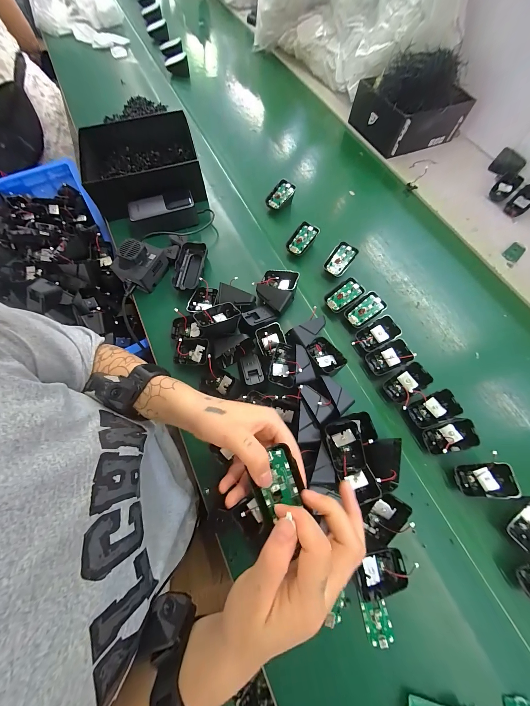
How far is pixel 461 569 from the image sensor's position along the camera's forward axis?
330 millimetres

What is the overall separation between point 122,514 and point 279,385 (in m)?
0.24

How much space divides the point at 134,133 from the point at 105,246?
0.28 meters

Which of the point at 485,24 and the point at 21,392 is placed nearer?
the point at 21,392

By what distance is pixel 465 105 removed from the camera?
0.64 m

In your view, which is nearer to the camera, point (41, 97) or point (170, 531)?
point (170, 531)

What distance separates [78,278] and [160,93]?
814mm

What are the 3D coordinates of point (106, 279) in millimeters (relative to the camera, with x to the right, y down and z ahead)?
(-341, -159, 532)

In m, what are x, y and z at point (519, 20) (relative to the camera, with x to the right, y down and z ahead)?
(0.560, -0.730, 0.542)

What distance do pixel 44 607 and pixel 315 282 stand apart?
0.54 metres

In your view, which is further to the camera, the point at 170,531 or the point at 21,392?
the point at 170,531

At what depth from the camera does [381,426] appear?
408 mm

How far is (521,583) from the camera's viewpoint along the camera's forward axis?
32.4cm

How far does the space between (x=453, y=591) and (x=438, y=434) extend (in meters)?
0.20

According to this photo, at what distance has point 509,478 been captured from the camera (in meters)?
0.34

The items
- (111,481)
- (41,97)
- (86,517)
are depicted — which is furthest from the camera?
(41,97)

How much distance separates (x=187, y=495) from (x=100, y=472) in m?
0.21

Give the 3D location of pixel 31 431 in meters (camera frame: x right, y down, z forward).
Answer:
(-0.161, 0.054, 0.170)

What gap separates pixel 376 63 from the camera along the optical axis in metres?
0.65

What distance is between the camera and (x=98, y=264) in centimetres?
51.7

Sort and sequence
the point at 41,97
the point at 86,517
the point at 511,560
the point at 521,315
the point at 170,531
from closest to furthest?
the point at 86,517 < the point at 170,531 < the point at 511,560 < the point at 521,315 < the point at 41,97

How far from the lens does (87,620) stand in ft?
0.54

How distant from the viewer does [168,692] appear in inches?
7.87
